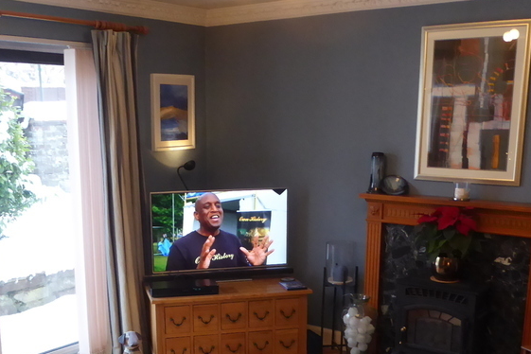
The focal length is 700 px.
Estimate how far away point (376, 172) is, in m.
4.466
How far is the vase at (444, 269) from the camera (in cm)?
422.6
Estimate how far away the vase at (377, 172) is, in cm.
451.6
